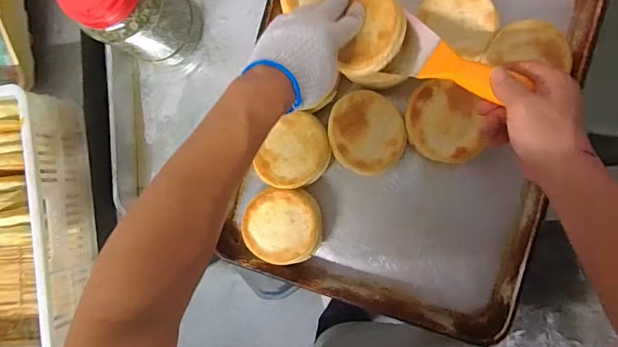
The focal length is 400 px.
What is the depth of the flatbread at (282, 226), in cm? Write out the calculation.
Opposite edges: (240, 226), (322, 226)
True size ~ 11.3 cm
Size in pixels = 322 - 240 = 82 px
Depth = focal length * true size / size in pixels = 400 * 11.3 / 82 = 55.1 cm
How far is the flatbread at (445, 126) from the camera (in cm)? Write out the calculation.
Opposite edges: (445, 80), (445, 163)
True size ~ 10.4 cm
Size in pixels = 163 - 80 = 83 px
Depth = focal length * true size / size in pixels = 400 * 10.4 / 83 = 50.1 cm
